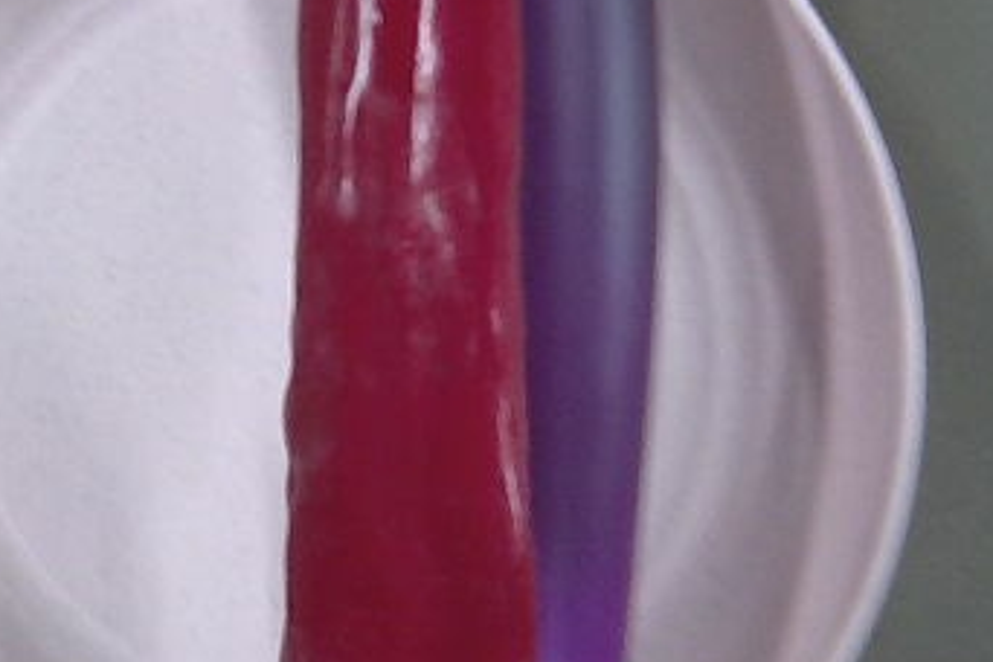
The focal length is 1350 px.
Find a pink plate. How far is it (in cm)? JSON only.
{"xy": [13, 262], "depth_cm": 28.5}
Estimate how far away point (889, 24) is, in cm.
26.7
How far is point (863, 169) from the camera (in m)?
0.253
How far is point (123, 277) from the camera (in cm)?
28.1
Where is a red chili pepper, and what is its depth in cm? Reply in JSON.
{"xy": [413, 619], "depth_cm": 14.4}
